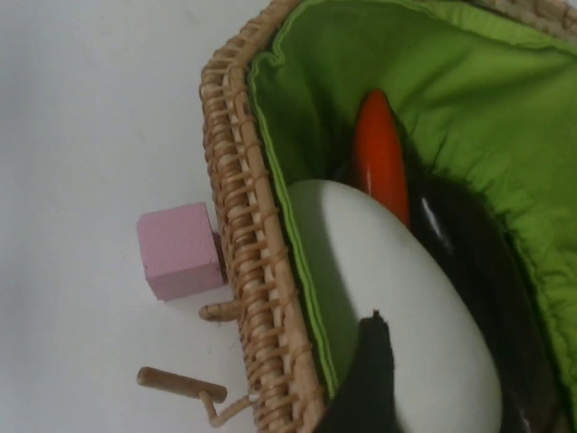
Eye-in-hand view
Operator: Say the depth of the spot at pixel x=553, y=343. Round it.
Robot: 0.25 m
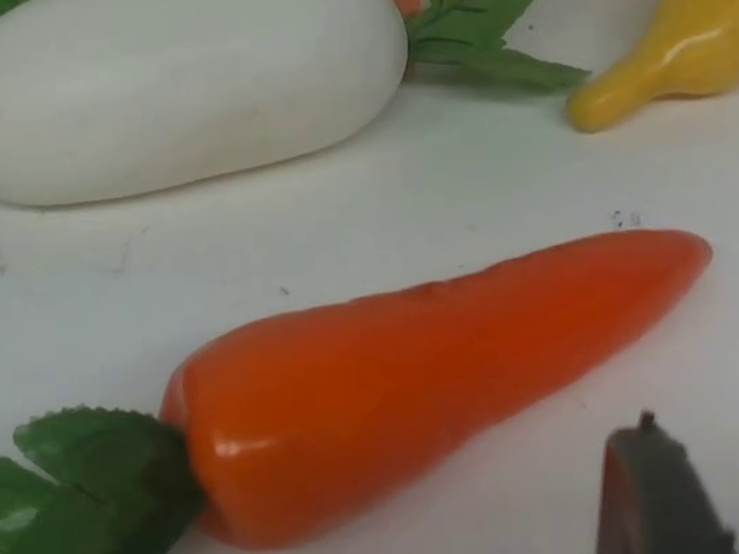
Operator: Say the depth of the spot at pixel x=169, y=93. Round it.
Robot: 0.29 m
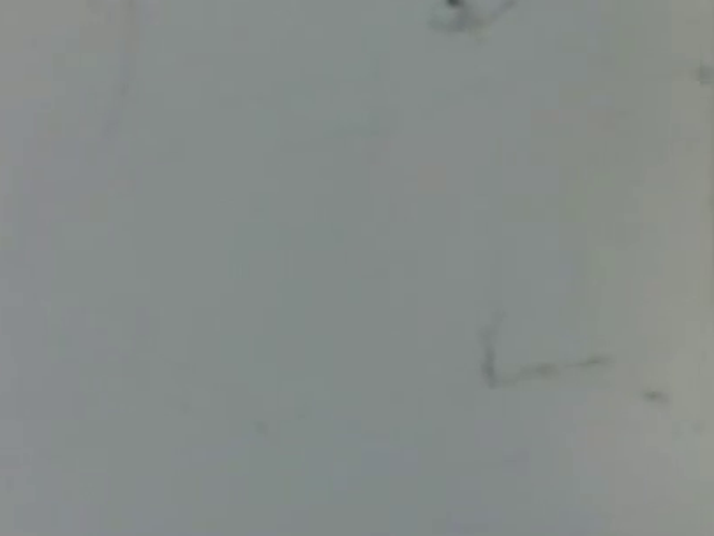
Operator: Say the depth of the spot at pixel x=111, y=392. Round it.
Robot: 0.13 m
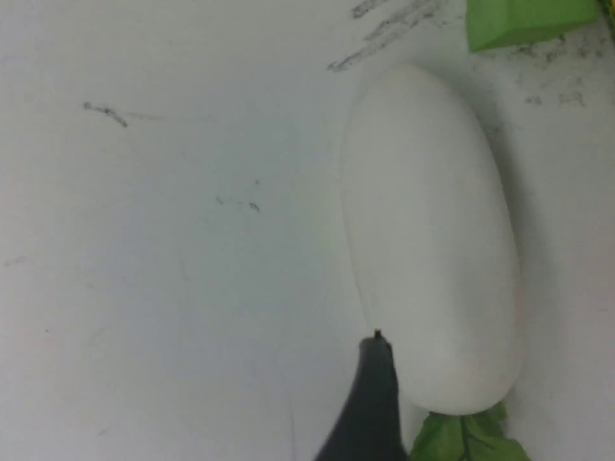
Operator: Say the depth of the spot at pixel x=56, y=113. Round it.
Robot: 0.21 m
